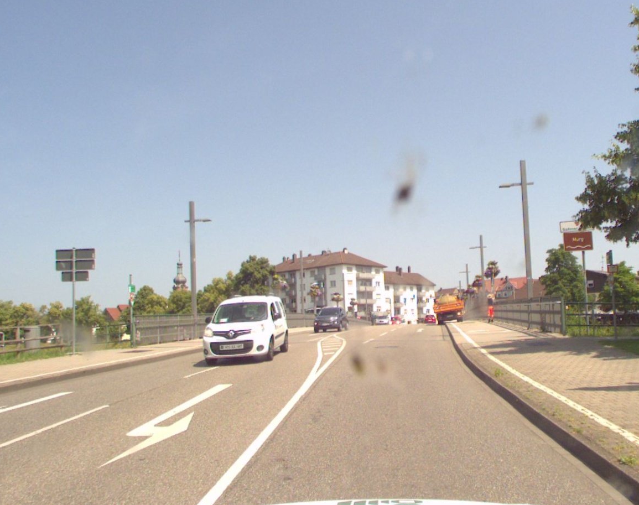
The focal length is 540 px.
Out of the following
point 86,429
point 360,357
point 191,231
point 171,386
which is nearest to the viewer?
point 86,429

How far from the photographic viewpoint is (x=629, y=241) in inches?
494

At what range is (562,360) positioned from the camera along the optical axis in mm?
9962

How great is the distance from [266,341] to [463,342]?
19.7ft

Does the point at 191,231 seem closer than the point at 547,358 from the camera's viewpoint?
No

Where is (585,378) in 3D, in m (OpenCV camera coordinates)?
(4.17, 1.94, 7.88)

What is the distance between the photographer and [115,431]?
6.57 metres

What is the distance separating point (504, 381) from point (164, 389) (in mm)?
6051

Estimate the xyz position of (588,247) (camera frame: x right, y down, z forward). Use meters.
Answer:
(8.53, -0.15, 16.20)

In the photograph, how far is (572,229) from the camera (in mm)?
16386

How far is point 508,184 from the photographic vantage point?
867 inches

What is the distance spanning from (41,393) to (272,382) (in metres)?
4.70

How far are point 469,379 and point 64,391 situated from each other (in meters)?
7.80

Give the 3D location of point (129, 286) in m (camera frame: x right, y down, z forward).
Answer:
(-7.74, 1.44, 23.10)

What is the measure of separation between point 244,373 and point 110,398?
2.86m

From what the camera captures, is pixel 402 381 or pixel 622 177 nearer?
pixel 402 381

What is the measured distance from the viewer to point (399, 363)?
12.1m

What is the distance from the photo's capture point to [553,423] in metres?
5.59

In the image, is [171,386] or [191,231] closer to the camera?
[171,386]

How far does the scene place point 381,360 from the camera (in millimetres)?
12997

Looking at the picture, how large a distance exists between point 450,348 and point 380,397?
832 cm

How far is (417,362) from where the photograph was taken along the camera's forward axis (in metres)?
12.4

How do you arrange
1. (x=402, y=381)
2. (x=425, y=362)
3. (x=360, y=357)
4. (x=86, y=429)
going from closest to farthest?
(x=86, y=429) → (x=402, y=381) → (x=425, y=362) → (x=360, y=357)
